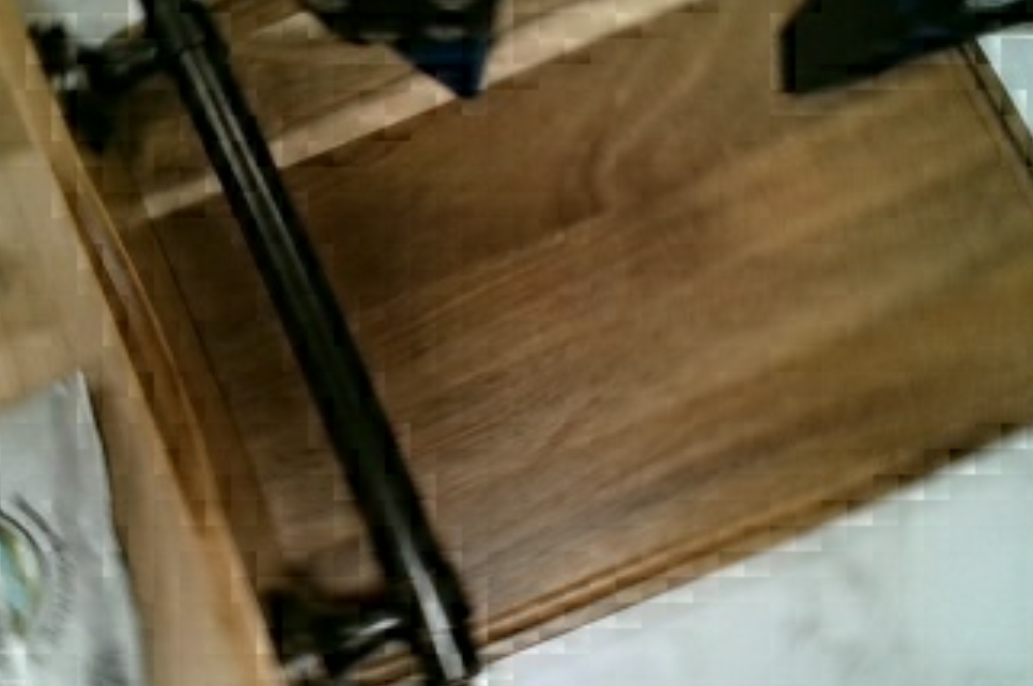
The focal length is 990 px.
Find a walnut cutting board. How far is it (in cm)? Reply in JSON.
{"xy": [720, 293], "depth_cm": 41.5}
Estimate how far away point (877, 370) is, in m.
0.408
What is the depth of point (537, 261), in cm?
41.9
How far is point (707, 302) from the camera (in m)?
0.414
